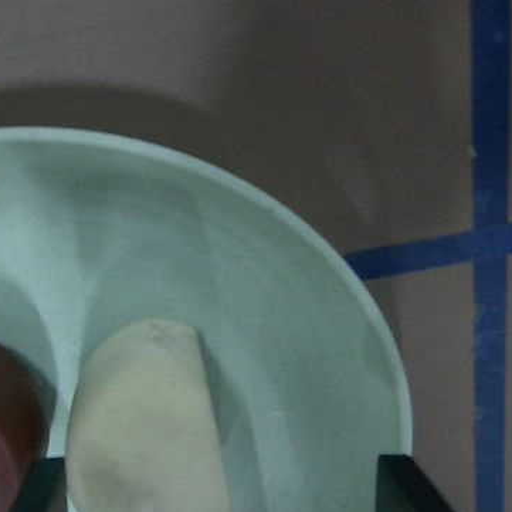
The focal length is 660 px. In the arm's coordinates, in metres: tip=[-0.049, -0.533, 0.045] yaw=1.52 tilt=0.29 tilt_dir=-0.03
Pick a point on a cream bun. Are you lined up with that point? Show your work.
Cream bun: pixel (143, 461)
Spot straight below the gripper: (215, 455)
Offset right in the picture ≈ -0.018 m
Offset up in the picture ≈ 0.002 m
Picture right, in the arm's axes = (cos(yaw), sin(yaw)) = (cos(1.52), sin(1.52)) = (0.051, 0.999)
Picture up, in the arm's axes = (-sin(yaw), cos(yaw)) = (-0.999, 0.051)
Move = offset right · picture right + offset up · picture up = -0.018 · (0.051, 0.999) + 0.002 · (-0.999, 0.051) = (-0.003, -0.018) m
Target = tip + move = (-0.049, -0.533) + (-0.003, -0.018) = (-0.052, -0.551) m
Length of the move = √((-0.003)² + (-0.018)²) = 0.018 m
Lined up (within 0.02 m)? 0.018 < 0.02, so yes
